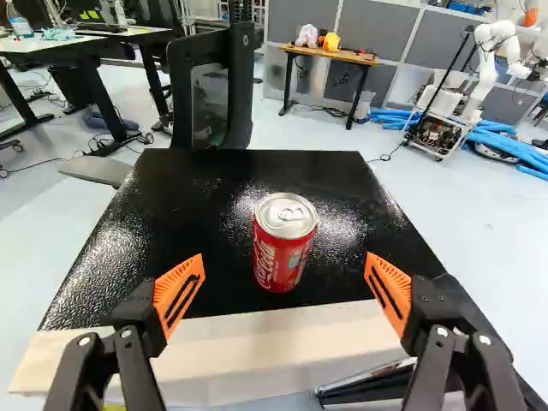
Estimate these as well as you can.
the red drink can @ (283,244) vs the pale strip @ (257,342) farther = pale strip
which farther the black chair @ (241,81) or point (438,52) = point (438,52)
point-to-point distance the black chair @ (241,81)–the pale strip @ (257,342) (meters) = 0.59
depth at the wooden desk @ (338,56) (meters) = 2.08
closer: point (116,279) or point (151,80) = point (116,279)
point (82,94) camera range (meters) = 2.33
